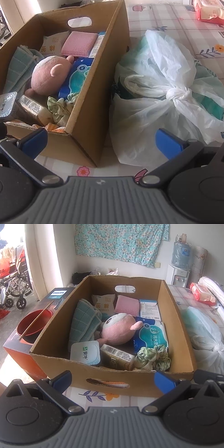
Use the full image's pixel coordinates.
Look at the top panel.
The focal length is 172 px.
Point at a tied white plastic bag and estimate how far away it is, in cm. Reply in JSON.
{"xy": [167, 97], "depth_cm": 21.0}
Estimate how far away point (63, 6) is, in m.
1.810
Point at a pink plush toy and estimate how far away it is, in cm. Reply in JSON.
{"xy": [48, 76], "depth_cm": 32.3}
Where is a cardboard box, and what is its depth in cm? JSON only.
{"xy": [98, 110], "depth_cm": 23.4}
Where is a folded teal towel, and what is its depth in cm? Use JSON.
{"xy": [19, 69], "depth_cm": 38.7}
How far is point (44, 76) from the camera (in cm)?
32.3
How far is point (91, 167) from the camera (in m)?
0.250
